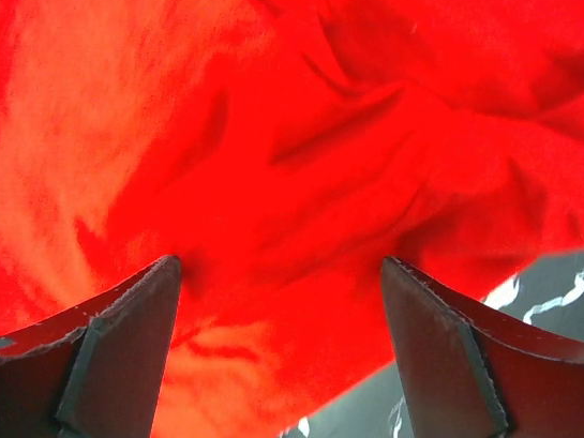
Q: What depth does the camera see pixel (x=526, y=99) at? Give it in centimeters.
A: 13.4
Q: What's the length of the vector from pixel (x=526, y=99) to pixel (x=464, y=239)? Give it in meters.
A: 0.049
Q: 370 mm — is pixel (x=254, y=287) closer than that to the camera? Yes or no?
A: yes
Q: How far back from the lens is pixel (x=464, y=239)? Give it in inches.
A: 5.6
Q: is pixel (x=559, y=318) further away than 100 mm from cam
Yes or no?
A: yes
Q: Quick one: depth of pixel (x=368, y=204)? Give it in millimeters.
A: 144
